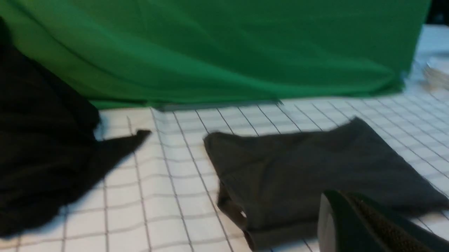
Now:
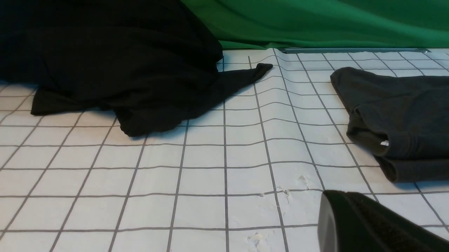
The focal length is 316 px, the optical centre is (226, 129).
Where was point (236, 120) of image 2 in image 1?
[118, 199]
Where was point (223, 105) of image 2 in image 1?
[103, 181]
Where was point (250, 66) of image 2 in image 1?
[130, 130]
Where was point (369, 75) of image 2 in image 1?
[234, 137]
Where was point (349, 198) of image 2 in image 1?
on the gripper
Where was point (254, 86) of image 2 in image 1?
[134, 154]
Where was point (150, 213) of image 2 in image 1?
out of view
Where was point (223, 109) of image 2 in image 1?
[104, 186]
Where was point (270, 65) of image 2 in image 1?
[149, 131]
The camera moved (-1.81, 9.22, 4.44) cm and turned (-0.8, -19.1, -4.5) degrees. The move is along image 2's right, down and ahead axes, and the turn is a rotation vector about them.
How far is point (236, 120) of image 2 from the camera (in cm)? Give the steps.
Match in image 1: (118, 199)
Lens distortion: small
Without the rotation = (118, 199) rotated by (0.8, 19.1, 4.5) degrees = (223, 186)
Shift in y = 186 − 120 = 66 px
Pixels from centre = 186 − 129 = 57 px
Depth = (focal length × move down − pixels from centre × move ahead) / shift = (316 × 9.22 − 57 × 4.44) / 66 = (2913.52 − 253.08) / 66 = 2660.44 / 66 = 40.3 cm
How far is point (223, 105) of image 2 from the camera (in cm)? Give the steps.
Match in image 1: (103, 181)
Lens distortion: small
Without the rotation = (103, 181) rotated by (0.8, 19.1, 4.5) degrees = (211, 168)
Shift in y = 168 − 105 = 63 px
Pixels from centre = 168 − 129 = 39 px
Depth = (focal length × move down − pixels from centre × move ahead) / shift = (316 × 9.22 − 39 × 4.44) / 63 = (2913.52 − 173.16) / 63 = 2740.36 / 63 = 43.5 cm
